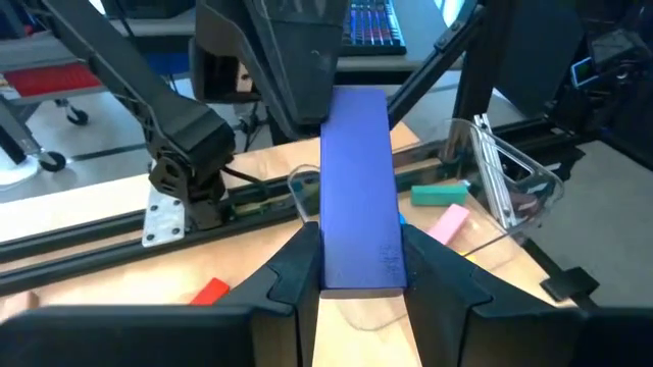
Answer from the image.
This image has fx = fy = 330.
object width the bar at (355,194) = 0.023m
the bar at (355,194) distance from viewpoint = 0.103m
